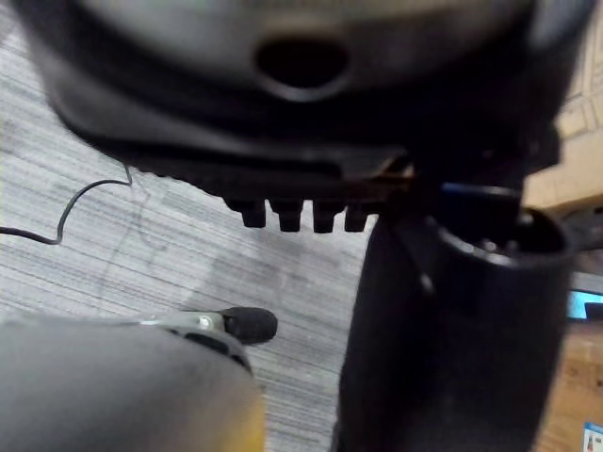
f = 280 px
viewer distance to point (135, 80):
4.3 cm
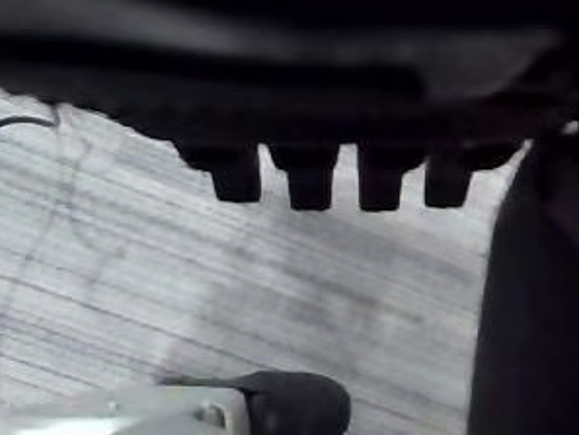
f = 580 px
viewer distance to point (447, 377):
64.8 cm
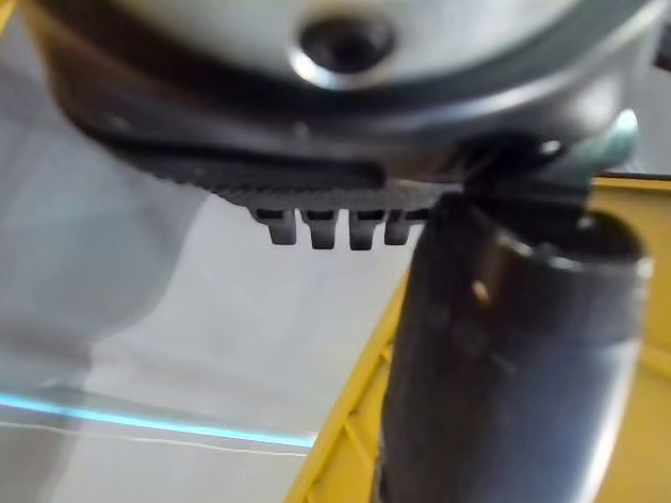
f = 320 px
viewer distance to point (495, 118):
4.5 cm
